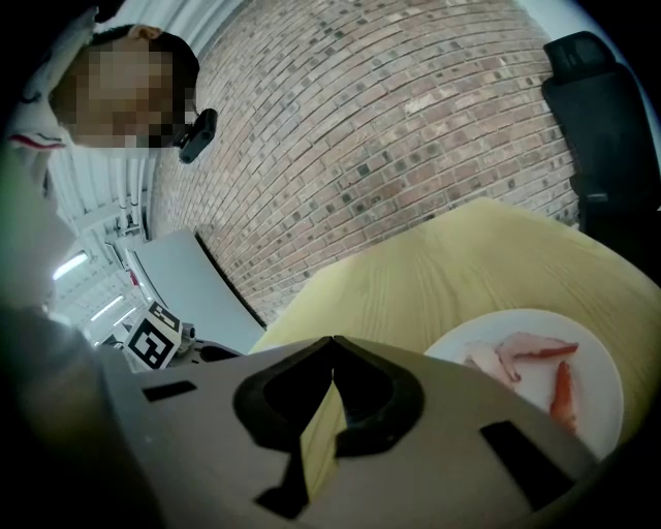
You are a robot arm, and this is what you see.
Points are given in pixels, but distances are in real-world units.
Q1. Distance, the spot at 292,362 to the spot at 463,177? Answer in a sentence.
A1. The vector from the spot at 292,362 to the spot at 463,177 has a length of 725 millimetres.

Q2. Guess how far the spot at 463,177 is from the lens. Answer in a sentence.
A2. Along the camera's viewing axis, the spot at 463,177 is 442 millimetres out.

Q3. Along the viewing direction, how far away is the spot at 444,284? Answer in a sentence.
A3. The z-distance from the camera to the spot at 444,284 is 179 millimetres.

Q4. Between the spot at 238,340 and the spot at 350,305, how far is it? Answer in a sentence.
A4. The segment joining the spot at 350,305 and the spot at 238,340 has a length of 1310 millimetres.

Q5. Of the spot at 350,305 and the spot at 431,207, which one is farther from the camera? Answer in a sentence.
A5. Of the spot at 431,207 and the spot at 350,305, the one with the larger depth is the spot at 431,207.

Q6. Depth reading at the spot at 412,259? Answer in a sentence.
A6. From where the picture was taken, the spot at 412,259 is about 283 millimetres away.

